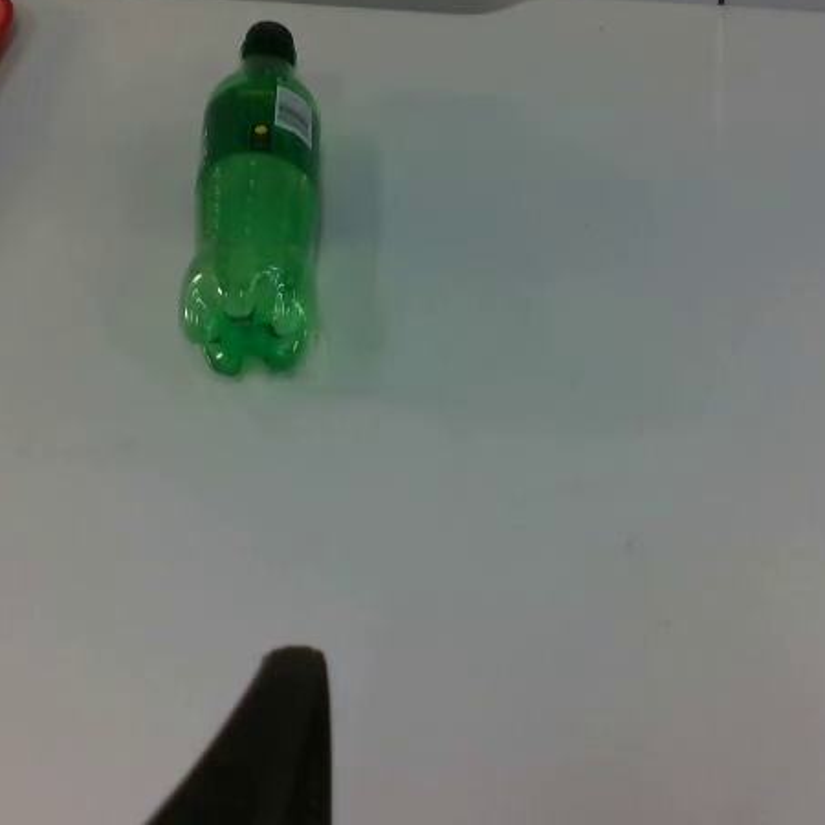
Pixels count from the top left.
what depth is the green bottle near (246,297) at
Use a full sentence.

The distance between the lens and the green bottle near (246,297) is 489 mm.

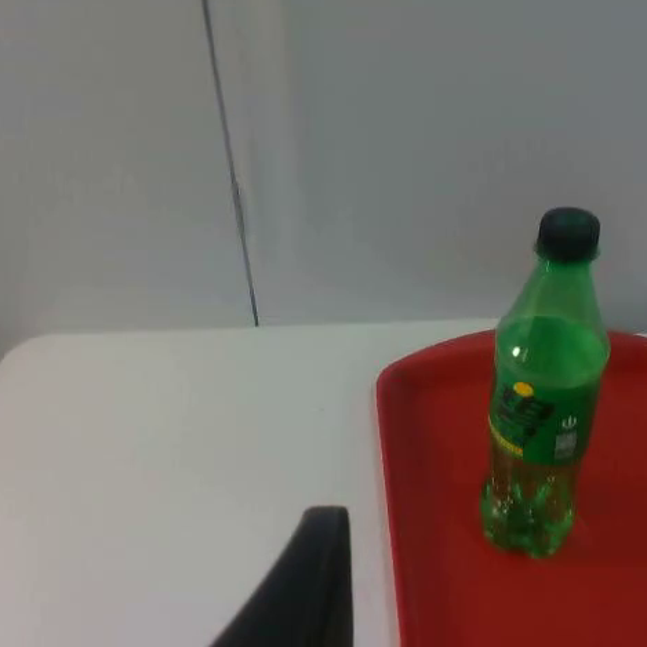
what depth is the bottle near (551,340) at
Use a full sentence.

The distance between the lens and the bottle near (551,340) is 439 mm.

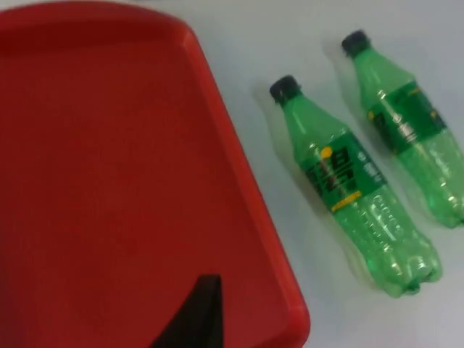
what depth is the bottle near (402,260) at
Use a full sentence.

The distance between the lens and the bottle near (402,260) is 392 mm.

